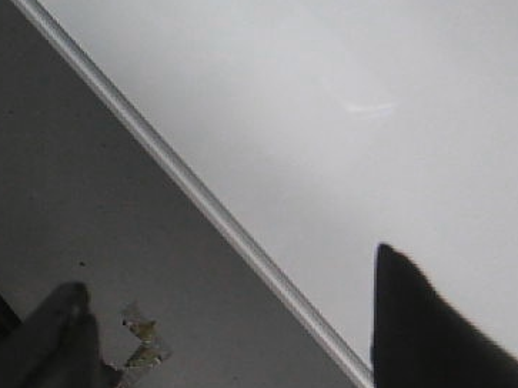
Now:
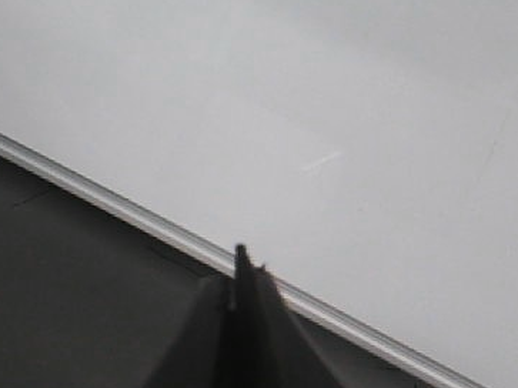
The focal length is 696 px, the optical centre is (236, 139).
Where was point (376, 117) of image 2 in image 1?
[476, 184]
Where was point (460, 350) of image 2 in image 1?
out of view
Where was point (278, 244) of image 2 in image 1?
[312, 253]
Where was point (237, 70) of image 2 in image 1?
[341, 67]
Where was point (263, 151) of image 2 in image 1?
[334, 159]
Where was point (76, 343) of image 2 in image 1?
[74, 188]
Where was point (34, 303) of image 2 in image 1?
[45, 137]
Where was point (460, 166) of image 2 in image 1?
out of view
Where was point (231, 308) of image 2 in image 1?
on the gripper
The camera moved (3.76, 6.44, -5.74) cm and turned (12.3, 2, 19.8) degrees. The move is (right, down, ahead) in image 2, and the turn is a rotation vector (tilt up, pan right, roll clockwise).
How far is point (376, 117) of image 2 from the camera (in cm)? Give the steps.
In image 1: (476, 184)
Lens distortion: small
Without the rotation = (476, 184) rotated by (-12.3, -2, -19.8) degrees = (482, 251)
Shift in y = 251 - 117 = 134 px
Pixels from centre = 251 - 139 = 112 px
Depth = (focal length * move down - pixels from centre * move ahead) / shift = (696 * 6.44 - 112 * (-5.74)) / 134 = (4482.24 - (-642.88)) / 134 = 5125.12 / 134 = 38.2 cm
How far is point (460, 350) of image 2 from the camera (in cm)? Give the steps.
In image 1: out of view, so can't triangulate
Depth: about 41.3 cm
